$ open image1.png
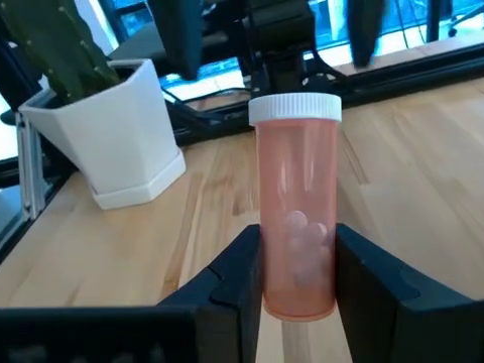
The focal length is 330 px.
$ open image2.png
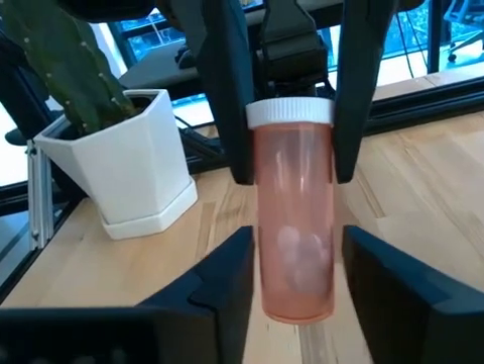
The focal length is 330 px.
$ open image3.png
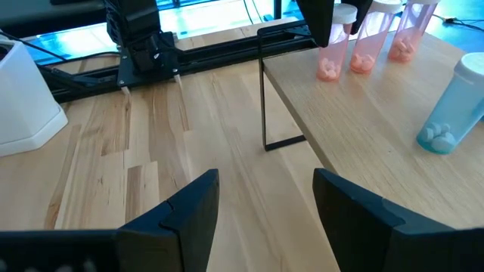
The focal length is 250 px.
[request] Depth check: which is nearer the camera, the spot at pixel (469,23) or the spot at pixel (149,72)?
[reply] the spot at pixel (149,72)
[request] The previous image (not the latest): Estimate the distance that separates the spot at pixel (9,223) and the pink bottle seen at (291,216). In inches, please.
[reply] Roughly 22in.
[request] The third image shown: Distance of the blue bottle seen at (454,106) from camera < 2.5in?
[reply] no
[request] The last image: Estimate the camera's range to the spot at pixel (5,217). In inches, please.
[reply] Roughly 13in.
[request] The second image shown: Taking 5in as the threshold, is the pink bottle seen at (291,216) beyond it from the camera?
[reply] no
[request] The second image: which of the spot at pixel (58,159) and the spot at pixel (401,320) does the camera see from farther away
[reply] The spot at pixel (58,159) is further.
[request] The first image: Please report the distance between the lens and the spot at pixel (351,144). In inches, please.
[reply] The spot at pixel (351,144) sits about 15in away.
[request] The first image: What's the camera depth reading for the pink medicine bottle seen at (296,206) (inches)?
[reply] The pink medicine bottle seen at (296,206) sits about 4in away.
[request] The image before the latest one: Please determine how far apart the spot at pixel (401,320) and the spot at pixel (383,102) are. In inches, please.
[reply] I get 19in.
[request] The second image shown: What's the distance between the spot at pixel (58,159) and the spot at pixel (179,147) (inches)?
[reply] My estimate is 5in.
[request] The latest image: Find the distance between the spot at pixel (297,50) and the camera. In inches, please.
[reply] Approximately 23in.
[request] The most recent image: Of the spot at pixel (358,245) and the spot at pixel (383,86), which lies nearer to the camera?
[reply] The spot at pixel (358,245), by the look of it.
